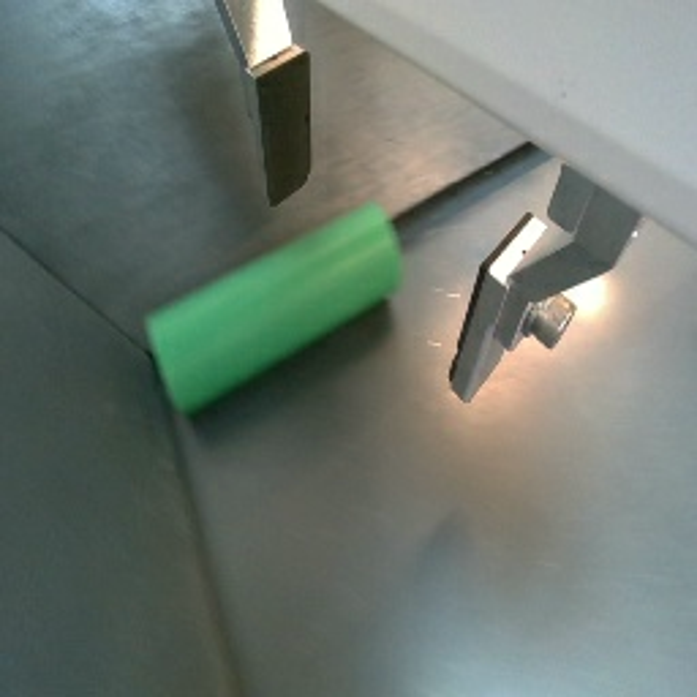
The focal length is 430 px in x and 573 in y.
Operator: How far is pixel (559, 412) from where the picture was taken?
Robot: 16.5 cm from the camera.
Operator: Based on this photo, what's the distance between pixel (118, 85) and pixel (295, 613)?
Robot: approx 17.0 cm
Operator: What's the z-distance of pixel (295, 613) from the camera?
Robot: The camera is 13.6 cm from pixel (295, 613).
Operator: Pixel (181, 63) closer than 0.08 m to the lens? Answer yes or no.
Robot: no
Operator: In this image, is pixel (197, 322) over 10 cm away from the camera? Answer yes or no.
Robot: yes
